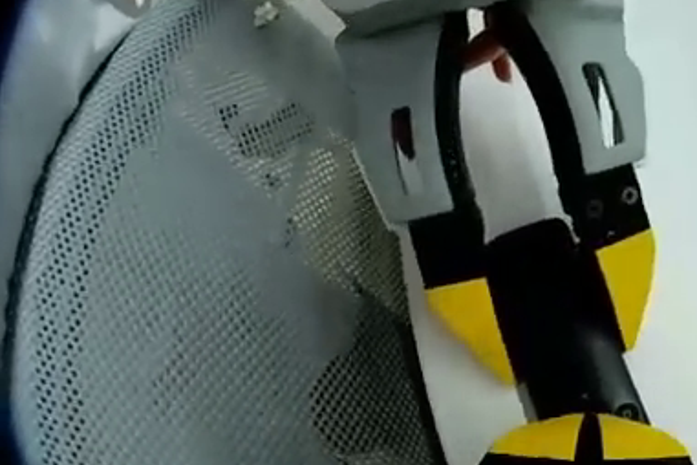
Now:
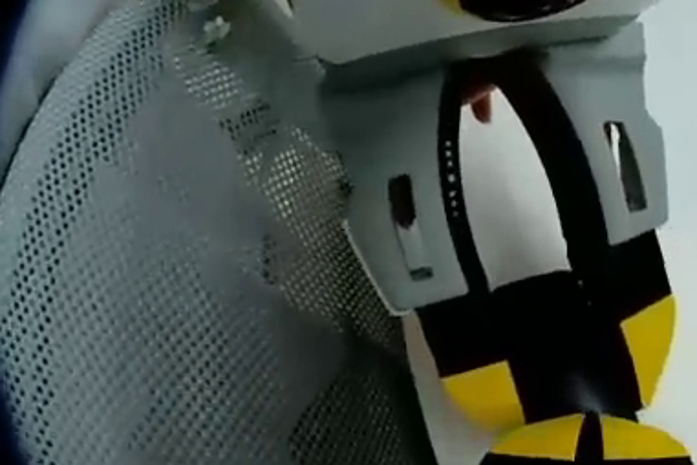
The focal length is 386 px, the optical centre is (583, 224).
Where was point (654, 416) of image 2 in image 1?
[663, 364]
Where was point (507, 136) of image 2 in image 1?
[525, 106]
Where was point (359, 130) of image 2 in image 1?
[377, 85]
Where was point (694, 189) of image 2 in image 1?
out of view
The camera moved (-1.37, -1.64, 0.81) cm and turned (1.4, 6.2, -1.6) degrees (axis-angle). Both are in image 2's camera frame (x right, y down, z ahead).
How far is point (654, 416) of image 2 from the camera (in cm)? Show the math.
Match in image 1: (663, 364)
Lens distortion: too large to triangulate
Depth by eye ~ 14.2 cm
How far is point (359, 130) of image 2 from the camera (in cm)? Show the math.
Match in image 1: (377, 85)
Lens distortion: too large to triangulate
Depth by eye ~ 7.8 cm
